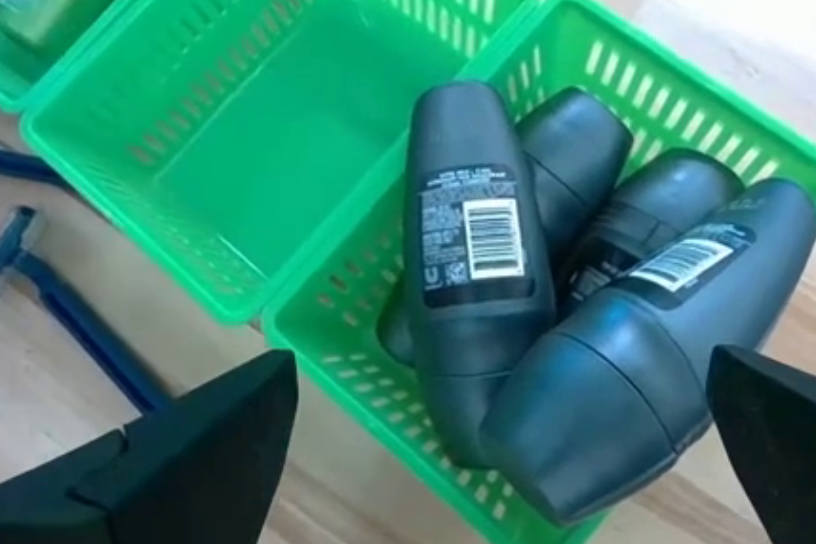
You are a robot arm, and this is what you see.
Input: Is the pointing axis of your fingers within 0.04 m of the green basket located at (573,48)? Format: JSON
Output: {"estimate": false}
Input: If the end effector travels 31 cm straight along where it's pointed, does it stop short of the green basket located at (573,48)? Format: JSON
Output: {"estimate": false}
